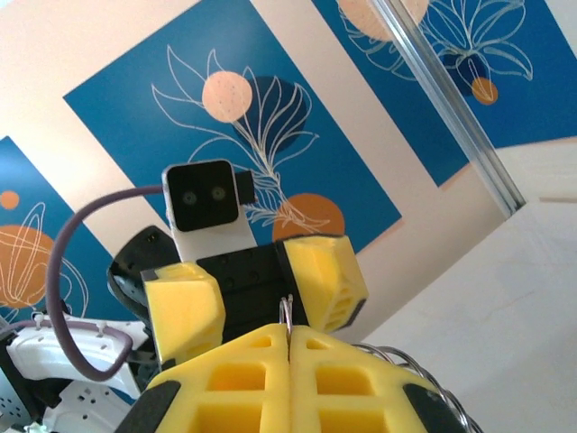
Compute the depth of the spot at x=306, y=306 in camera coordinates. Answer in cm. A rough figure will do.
20 centimeters
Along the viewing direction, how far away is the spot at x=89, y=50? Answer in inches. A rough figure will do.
27 inches
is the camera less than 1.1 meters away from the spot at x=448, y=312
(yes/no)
Yes
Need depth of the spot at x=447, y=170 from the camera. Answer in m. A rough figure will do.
0.81 meters
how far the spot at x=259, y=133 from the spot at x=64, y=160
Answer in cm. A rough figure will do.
38 centimeters
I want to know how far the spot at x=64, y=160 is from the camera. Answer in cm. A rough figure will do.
68 centimeters
